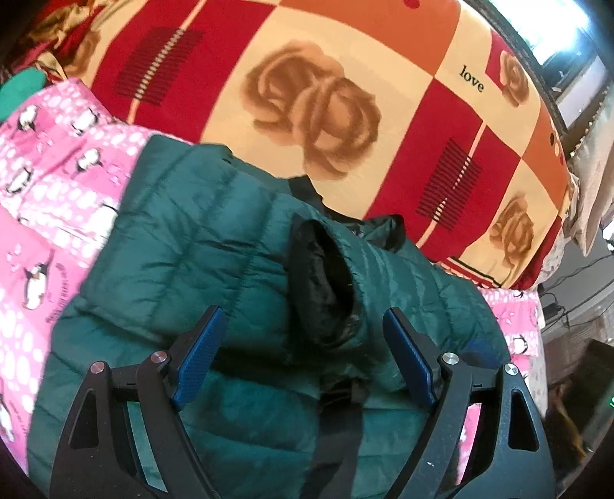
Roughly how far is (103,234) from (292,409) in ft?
0.71

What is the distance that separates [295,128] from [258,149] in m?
0.06

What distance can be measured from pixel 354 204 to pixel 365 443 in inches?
11.82

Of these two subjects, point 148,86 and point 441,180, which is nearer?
point 148,86

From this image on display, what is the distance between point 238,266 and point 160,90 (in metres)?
0.30

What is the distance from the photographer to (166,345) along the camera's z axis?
0.13 metres

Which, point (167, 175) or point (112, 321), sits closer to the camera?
point (112, 321)

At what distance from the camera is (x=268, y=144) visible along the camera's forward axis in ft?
0.95

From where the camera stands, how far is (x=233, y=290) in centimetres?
15.4

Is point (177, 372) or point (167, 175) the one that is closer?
point (177, 372)

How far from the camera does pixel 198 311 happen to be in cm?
13.6

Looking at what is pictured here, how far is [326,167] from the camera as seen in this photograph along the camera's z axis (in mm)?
311

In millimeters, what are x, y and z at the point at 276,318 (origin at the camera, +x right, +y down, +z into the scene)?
(-19, 46, 158)

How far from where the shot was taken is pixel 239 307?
15.0 cm

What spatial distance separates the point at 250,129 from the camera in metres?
0.28

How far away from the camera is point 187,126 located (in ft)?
0.88

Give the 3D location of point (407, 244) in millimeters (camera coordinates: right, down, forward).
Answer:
(151, -11, 324)

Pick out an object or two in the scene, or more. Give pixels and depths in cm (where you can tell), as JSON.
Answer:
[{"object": "green puffer jacket", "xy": [184, 245], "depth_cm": 15.2}, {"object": "pink penguin-print sheet", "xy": [46, 200]}, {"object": "rose-patterned blanket", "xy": [318, 114], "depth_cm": 27.9}]
